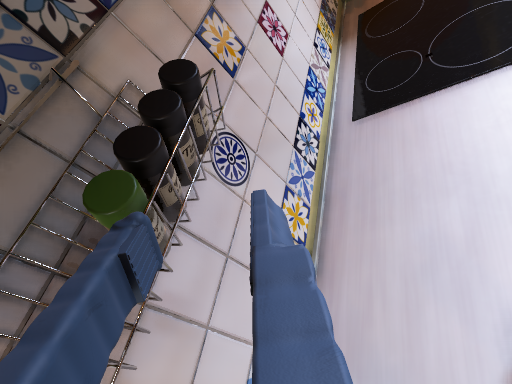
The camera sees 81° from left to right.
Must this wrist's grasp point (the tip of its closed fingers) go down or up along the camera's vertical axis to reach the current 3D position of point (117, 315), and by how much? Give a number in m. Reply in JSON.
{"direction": "down", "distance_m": 0.040}

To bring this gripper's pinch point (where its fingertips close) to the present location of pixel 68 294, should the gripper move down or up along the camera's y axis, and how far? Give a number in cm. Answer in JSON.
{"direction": "down", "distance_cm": 2.5}

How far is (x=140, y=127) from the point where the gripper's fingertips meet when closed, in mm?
147

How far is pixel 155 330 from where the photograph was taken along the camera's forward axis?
35.0cm

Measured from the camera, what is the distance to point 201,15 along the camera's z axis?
0.53 meters

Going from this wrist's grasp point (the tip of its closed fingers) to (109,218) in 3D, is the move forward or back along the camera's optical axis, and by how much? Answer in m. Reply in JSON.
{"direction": "forward", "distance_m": 0.034}

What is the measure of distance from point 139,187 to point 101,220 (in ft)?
0.12

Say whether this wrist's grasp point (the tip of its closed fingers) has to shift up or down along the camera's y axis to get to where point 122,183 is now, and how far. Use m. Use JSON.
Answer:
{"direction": "up", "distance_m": 0.023}

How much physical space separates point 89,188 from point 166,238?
0.10 m

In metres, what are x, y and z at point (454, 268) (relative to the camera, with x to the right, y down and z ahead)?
(0.322, 0.124, 0.484)

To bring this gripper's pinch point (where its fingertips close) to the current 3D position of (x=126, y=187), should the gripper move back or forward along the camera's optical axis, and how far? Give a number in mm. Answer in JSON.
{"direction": "forward", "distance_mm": 40}

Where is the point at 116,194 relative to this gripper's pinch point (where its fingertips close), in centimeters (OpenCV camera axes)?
(-10.7, -1.4, 3.6)

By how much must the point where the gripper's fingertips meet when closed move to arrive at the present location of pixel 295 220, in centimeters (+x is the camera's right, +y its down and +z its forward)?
(8.4, 4.4, 43.6)

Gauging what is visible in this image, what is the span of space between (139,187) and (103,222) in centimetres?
3.8

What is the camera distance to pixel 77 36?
35.0cm

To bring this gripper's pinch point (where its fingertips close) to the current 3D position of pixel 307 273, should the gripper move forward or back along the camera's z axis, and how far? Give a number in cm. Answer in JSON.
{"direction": "back", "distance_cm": 9.4}

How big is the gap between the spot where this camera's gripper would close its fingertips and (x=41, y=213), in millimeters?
227

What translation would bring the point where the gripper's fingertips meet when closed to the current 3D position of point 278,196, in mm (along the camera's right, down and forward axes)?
(46, -7, 406)

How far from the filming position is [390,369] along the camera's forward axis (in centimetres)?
46.4

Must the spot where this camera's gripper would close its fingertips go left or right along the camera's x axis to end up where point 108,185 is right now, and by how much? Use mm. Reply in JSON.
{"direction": "left", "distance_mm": 115}
